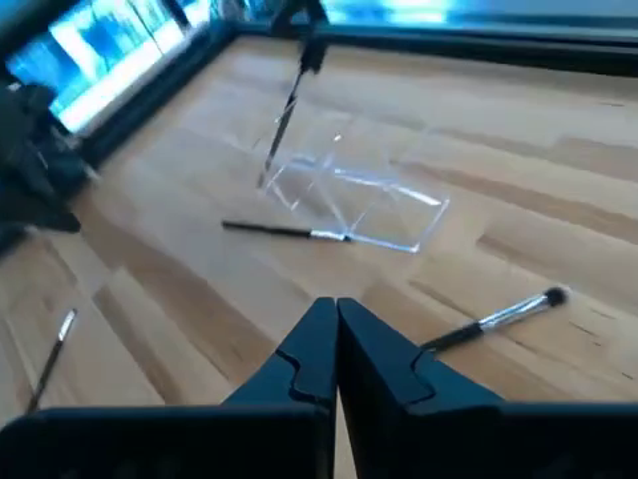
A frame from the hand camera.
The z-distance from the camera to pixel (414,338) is twenty-eight centimetres.
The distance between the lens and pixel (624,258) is twenty-six centimetres.
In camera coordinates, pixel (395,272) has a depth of thirty-one centimetres.
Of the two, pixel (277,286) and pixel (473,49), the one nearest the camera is pixel (277,286).
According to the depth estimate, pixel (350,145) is forty-one centimetres from the camera.
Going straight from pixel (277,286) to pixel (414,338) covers twelve centimetres.
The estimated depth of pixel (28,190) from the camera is thirty-five centimetres.
